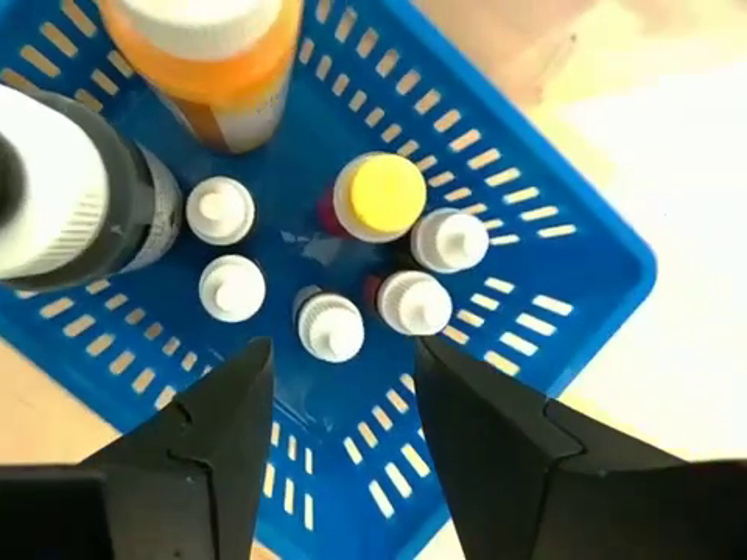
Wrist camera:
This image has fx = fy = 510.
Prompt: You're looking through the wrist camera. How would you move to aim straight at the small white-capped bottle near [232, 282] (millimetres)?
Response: Left 29 mm, then up 11 mm

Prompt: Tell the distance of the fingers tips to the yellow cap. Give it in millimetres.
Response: 38 mm

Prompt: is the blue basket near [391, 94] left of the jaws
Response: No

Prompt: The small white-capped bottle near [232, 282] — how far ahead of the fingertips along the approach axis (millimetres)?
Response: 21 mm

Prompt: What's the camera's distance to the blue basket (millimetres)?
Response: 135 mm

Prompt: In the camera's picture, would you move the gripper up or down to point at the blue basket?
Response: Up

